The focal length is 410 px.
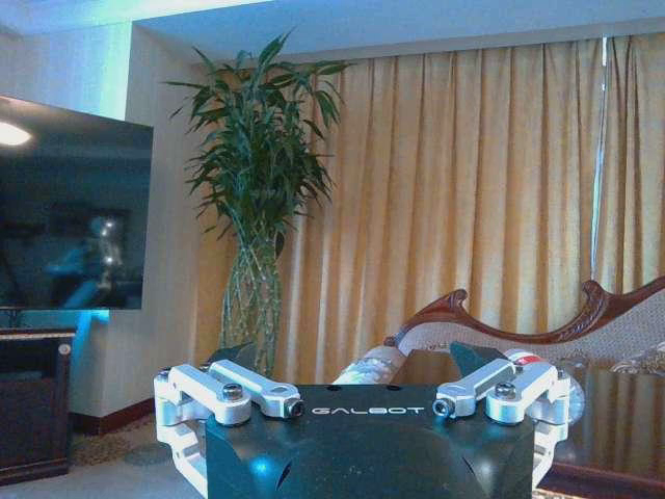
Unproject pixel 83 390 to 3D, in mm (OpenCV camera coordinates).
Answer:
(-1371, 742, 2208)

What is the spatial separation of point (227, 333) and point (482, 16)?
2083 mm

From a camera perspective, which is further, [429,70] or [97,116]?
[429,70]

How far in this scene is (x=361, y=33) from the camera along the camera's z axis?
230.4 cm

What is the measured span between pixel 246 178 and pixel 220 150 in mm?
196

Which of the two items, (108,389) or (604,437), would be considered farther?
(108,389)

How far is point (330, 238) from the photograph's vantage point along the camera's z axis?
105.39 inches

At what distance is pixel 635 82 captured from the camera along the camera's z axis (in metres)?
2.252

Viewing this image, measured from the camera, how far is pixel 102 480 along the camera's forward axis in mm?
1751

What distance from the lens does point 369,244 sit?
260.6 centimetres

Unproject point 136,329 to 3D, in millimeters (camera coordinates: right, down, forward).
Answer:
(-1167, 438, 2391)

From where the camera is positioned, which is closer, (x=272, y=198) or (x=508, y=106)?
(x=272, y=198)

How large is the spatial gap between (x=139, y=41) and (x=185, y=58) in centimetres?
37.8

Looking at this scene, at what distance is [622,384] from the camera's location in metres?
0.638

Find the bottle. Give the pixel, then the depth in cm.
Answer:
(376, 367), 154.0 cm

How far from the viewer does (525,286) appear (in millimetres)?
2343

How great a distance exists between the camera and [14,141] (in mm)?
1788

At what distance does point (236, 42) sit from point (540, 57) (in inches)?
71.16
